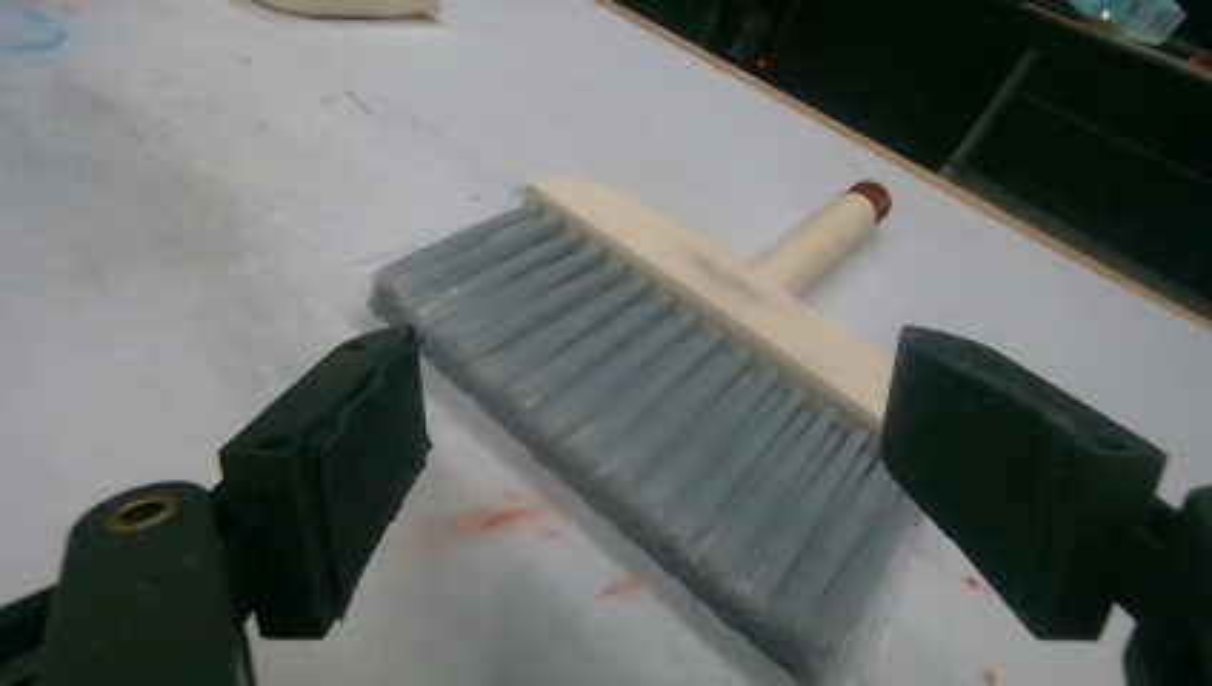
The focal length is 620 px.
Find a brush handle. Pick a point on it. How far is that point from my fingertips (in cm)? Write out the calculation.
Where the fingertips would meet: at (654, 378), depth ≈ 11.2 cm
Brush handle: at (801, 258), depth ≈ 23.7 cm
Ahead = object depth - fingertip depth = 23.7 - 11.2 = 12.5 cm
Right of the fingertips ≈ 6.6 cm
Down from the fingertips ≈ -3.9 cm
Straight-line distance = sqrt(ahead^2 + right^2 + down^2) = sqrt(12.5^2 + 6.6^2 + (-3.9)^2) = 14.7 cm
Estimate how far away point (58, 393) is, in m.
0.14
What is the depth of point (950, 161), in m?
1.53
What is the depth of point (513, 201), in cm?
24.4
